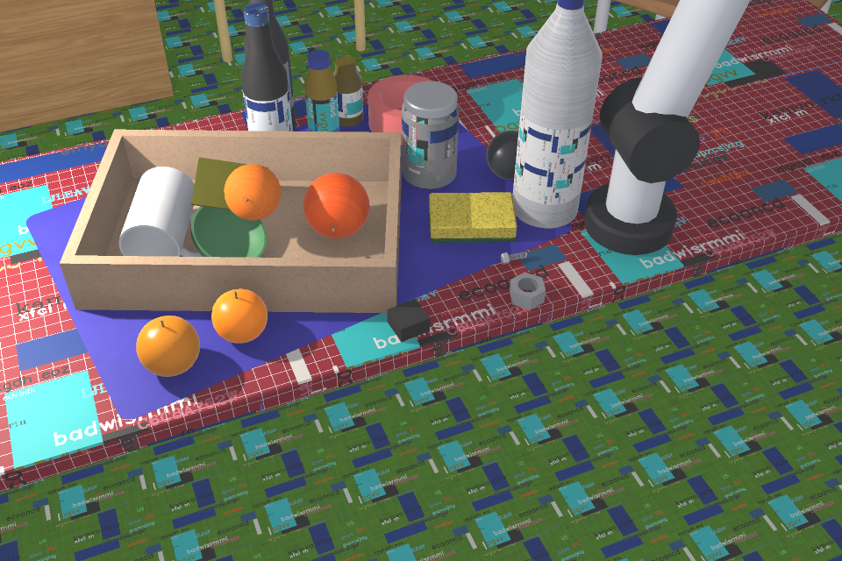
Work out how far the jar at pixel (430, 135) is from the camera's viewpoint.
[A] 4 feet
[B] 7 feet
A
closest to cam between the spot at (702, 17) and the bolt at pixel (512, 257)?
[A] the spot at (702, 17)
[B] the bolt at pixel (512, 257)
A
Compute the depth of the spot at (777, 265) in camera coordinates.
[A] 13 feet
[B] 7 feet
B
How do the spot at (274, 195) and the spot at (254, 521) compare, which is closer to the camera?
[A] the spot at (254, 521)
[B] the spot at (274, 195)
B
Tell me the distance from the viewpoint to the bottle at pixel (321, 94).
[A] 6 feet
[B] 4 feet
B
